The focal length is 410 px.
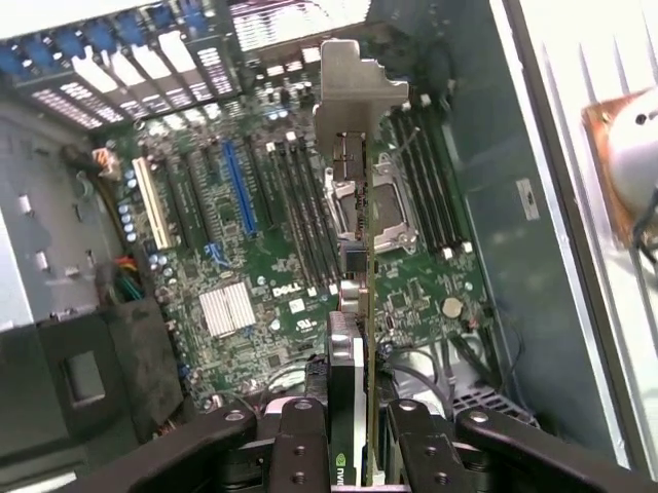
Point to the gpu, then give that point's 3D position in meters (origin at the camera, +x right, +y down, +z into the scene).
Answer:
(367, 308), at (0.014, 0.020, 0.141)

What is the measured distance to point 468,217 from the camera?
15.70 inches

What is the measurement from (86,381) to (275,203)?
213mm

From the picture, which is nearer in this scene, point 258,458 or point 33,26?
point 258,458

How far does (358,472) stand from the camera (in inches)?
5.04

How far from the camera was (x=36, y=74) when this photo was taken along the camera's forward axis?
0.27 meters

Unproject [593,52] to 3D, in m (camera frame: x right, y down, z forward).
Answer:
(0.286, -0.214, 0.431)

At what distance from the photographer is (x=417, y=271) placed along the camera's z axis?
400mm

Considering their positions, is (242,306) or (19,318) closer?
(19,318)

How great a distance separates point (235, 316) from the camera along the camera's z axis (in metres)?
0.38

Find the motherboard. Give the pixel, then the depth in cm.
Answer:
(258, 297), 38.9 cm

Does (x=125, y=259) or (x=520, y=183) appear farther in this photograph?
(x=125, y=259)

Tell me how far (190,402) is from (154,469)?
32.9 cm

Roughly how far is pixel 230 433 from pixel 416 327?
1.083ft

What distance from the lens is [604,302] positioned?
0.26m

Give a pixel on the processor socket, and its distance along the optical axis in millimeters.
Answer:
[386, 211], 395 millimeters

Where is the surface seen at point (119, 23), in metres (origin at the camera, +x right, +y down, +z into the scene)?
(-0.133, -0.146, 0.256)

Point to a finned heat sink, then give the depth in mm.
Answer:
(226, 308), 379 mm

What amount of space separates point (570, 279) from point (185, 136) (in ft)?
1.12

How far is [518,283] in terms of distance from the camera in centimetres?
33.7

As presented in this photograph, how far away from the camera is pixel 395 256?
39.8 cm
